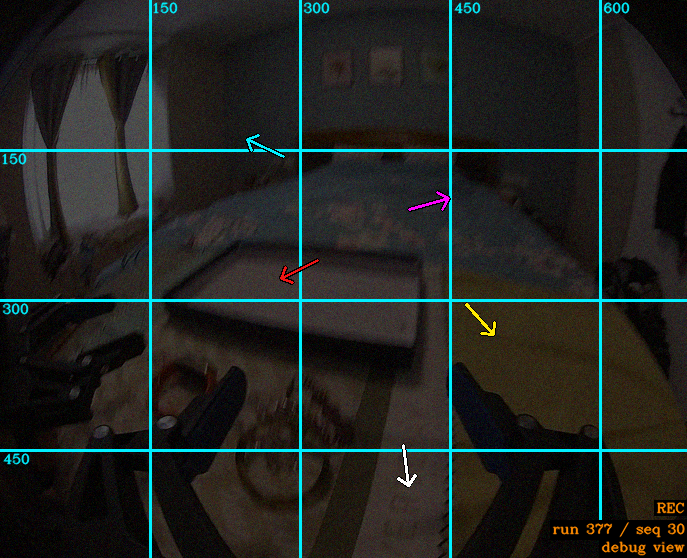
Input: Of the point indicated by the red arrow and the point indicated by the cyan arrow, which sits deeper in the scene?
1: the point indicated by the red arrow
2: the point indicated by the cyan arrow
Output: 2: the point indicated by the cyan arrow
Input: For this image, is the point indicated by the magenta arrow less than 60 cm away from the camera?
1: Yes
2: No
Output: 2: No
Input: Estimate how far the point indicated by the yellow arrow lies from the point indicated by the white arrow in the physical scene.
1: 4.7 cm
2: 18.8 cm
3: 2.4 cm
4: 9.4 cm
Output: 2: 18.8 cm
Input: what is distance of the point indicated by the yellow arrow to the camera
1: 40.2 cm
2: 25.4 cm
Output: 2: 25.4 cm
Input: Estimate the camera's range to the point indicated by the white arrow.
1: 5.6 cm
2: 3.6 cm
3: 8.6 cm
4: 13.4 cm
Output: 4: 13.4 cm
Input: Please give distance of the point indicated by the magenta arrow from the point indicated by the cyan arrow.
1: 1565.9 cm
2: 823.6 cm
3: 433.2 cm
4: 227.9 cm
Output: 4: 227.9 cm
